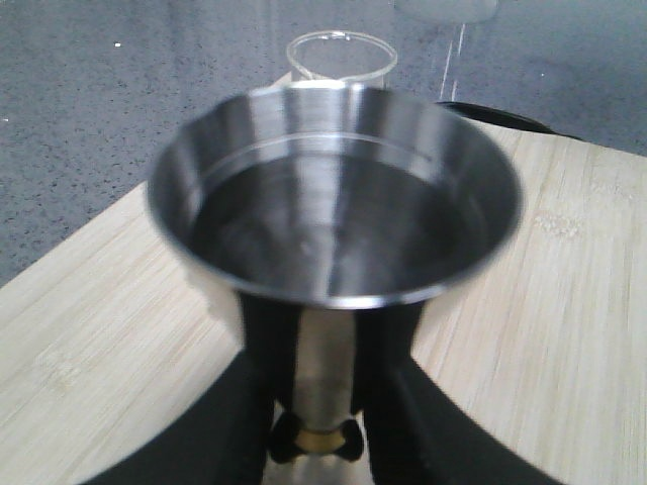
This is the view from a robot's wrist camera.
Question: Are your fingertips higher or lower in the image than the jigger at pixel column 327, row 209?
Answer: Lower

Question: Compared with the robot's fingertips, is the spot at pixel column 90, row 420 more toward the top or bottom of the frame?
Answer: Bottom

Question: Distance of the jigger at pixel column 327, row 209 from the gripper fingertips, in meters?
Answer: Around 0.044 meters

